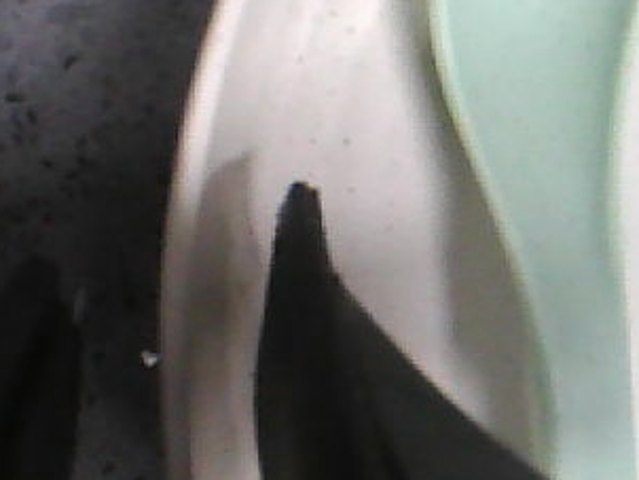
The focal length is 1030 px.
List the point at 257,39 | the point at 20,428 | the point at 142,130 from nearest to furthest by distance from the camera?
the point at 20,428 → the point at 257,39 → the point at 142,130

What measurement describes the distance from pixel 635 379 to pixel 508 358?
0.02 m

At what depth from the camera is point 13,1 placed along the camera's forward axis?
13.0cm

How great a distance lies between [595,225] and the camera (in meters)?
0.15

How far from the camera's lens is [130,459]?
0.478 ft

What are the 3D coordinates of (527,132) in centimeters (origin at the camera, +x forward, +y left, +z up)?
(14.7, -2.8, 1.5)

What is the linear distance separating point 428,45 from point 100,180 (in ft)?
0.17

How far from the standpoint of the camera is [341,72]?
14.2 centimetres

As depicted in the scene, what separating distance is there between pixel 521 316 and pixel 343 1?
0.186 ft

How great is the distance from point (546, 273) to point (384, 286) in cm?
2.3

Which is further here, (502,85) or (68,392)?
(502,85)

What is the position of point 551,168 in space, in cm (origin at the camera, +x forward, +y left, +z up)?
(14.9, -3.2, 1.0)

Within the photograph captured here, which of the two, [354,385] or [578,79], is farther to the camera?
[578,79]

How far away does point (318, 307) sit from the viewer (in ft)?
0.35

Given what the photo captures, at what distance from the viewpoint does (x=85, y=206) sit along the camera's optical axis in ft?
0.45

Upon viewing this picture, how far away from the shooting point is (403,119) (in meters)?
0.15

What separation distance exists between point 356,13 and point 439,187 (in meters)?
0.03

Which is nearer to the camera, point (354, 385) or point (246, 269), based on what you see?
point (354, 385)

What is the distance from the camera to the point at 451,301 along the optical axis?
16.0 centimetres

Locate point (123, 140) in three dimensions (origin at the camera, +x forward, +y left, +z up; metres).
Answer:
(0.139, 0.027, 0.013)

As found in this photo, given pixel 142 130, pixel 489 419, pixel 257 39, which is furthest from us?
pixel 489 419

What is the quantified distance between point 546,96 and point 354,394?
0.07 meters

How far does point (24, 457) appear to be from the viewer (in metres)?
0.10
